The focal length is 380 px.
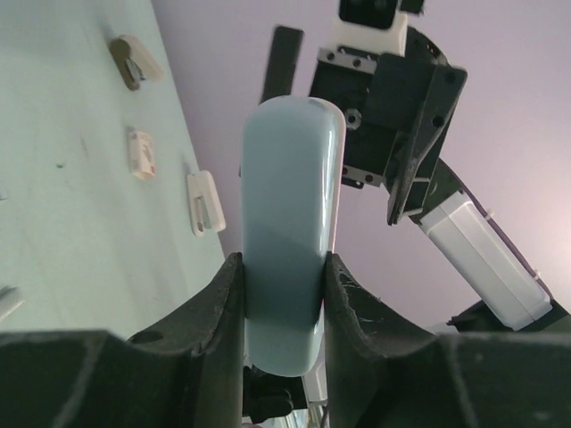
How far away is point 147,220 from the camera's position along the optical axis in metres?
0.48

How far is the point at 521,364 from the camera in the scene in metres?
0.03

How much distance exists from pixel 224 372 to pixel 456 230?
14.14 inches

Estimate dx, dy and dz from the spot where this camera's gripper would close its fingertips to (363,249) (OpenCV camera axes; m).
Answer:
(0.156, 0.052, 0.618)

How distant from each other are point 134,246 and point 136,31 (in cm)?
33.7

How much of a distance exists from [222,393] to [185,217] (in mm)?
550

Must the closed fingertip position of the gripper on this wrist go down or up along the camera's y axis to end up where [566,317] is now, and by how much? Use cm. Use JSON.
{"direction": "down", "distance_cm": 9.0}

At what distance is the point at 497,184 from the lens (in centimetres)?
71.1

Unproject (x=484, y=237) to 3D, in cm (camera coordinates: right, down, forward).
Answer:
(20.1, 2.4, 38.3)

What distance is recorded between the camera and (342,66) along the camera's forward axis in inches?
11.17

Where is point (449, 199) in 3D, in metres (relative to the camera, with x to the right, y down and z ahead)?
(0.158, -0.014, 0.367)

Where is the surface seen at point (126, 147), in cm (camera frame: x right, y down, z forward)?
(-19.4, -8.1, 46.7)

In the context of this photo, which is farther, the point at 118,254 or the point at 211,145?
the point at 211,145

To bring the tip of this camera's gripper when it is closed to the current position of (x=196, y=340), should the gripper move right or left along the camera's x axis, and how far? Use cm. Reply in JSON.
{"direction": "left", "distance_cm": 1.6}

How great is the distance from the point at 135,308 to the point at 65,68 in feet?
0.84

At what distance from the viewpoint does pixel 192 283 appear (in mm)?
573

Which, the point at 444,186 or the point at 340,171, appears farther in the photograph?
the point at 444,186

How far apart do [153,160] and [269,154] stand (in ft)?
1.37

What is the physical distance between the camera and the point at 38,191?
315 millimetres

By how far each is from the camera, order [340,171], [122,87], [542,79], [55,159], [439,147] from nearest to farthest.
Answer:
[340,171], [439,147], [55,159], [122,87], [542,79]

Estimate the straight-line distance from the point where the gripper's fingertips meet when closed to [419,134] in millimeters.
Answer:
142

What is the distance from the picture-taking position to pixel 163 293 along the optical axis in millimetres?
483

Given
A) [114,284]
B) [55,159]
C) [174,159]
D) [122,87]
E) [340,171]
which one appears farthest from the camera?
[174,159]

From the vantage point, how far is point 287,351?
0.14m

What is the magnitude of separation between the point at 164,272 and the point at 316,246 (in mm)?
417

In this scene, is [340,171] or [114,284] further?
[114,284]

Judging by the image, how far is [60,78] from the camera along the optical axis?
37.3 cm
